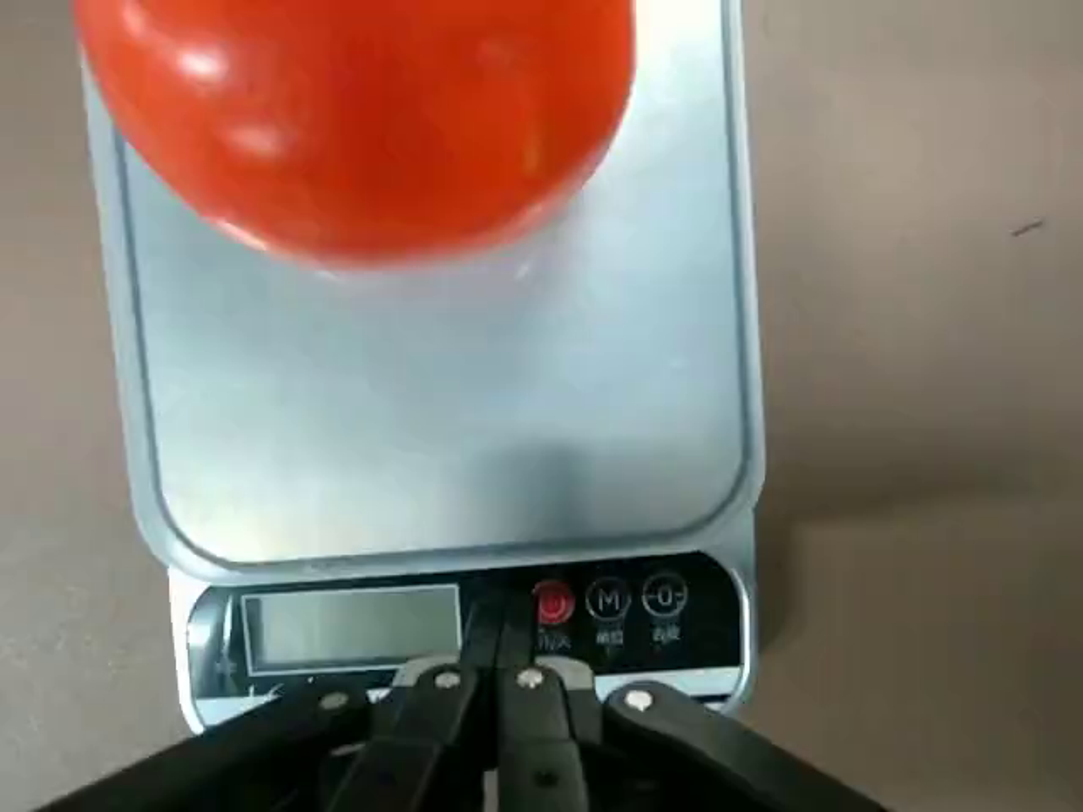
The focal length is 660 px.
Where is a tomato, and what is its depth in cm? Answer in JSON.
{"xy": [335, 131], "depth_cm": 8.9}
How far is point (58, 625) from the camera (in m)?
0.184
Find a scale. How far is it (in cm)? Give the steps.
Pixel: (374, 449)
Edges: (120, 385), (755, 349)
Size in the image = sqrt((755 - 120)^2 + (385 - 349)^2) = 636 px
True size ≈ 14.3 cm
Depth = focal length * true size / size in the image = 660 * 14.3 / 636 = 14.8 cm
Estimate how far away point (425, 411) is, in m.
0.149
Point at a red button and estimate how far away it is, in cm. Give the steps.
Pixel: (554, 596)
Edges: (554, 581), (554, 625)
Size in the image = 625 - 581 = 44 px
True size ≈ 1.1 cm
Depth = focal length * true size / size in the image = 660 * 1.1 / 44 = 16.5 cm
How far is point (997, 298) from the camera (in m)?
0.190
